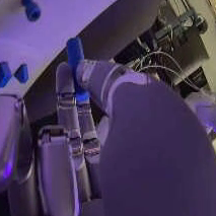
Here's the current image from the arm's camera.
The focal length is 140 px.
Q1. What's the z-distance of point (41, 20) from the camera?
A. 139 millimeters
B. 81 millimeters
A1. A. 139 millimeters

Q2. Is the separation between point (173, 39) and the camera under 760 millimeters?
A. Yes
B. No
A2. B. No

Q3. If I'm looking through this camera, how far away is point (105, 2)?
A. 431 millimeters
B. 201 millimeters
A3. B. 201 millimeters

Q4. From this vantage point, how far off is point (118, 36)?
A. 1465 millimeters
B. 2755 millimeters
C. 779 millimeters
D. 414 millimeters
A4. D. 414 millimeters

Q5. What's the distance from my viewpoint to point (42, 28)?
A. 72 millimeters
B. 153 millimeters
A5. B. 153 millimeters

